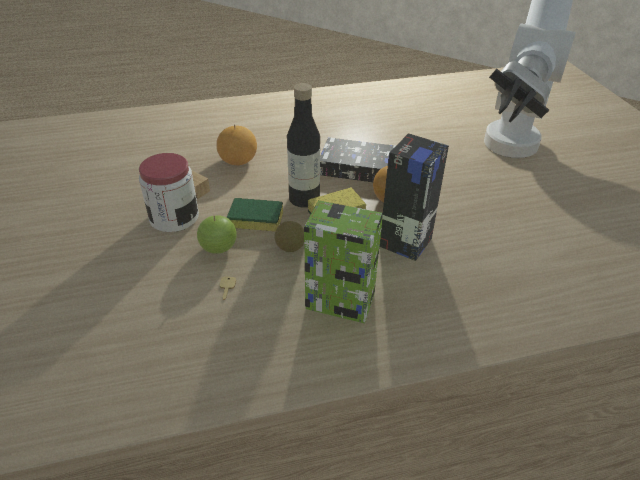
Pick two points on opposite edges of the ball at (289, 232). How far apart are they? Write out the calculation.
Real size ≈ 5.0 cm
Edges: (289, 221), (289, 251)
Size in the image = 251 − 221 = 30 px
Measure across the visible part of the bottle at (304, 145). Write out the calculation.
Real size ≈ 5.6 cm
Edges: (287, 145), (319, 145)
Size in the image = 319 − 287 = 32 px
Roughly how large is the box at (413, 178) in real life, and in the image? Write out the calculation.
Real size ≈ 20.3 cm
Edges: (399, 254), (421, 137)
Size in the image = √((421 − 399)² + (254 − 137)²) = 119 px
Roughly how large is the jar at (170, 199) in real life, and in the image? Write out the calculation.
Real size ≈ 13.6 cm
Edges: (160, 154), (178, 230)
Size in the image = √((178 − 160)² + (230 − 154)²) = 78 px
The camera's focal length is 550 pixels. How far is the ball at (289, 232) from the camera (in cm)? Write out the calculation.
Distance from the camera = focal length × real size ÷ size in the image = 550 × 5.0 ÷ 30 = 91.7 cm
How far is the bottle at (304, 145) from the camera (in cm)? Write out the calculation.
Distance from the camera = focal length × real size ÷ size in the image = 550 × 5.6 ÷ 32 = 96.2 cm
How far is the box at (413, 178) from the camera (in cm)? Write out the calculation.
Distance from the camera = focal length × real size ÷ size in the image = 550 × 20.3 ÷ 119 = 93.8 cm
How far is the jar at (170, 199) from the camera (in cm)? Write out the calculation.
Distance from the camera = focal length × real size ÷ size in the image = 550 × 13.6 ÷ 78 = 95.9 cm
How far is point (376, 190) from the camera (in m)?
1.038
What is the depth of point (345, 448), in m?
1.511
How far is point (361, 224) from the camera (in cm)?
75.5
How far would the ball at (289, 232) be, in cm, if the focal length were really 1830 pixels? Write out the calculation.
Distance from the camera = focal length × real size ÷ size in the image = 1830 × 5.0 ÷ 30 = 305.0 cm
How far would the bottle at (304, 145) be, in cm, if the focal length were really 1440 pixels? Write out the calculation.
Distance from the camera = focal length × real size ÷ size in the image = 1440 × 5.6 ÷ 32 = 252.0 cm
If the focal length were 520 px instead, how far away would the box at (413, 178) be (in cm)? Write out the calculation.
Distance from the camera = focal length × real size ÷ size in the image = 520 × 20.3 ÷ 119 = 88.7 cm
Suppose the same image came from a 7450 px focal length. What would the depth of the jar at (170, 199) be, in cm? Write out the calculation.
Distance from the camera = focal length × real size ÷ size in the image = 7450 × 13.6 ÷ 78 = 1299.0 cm
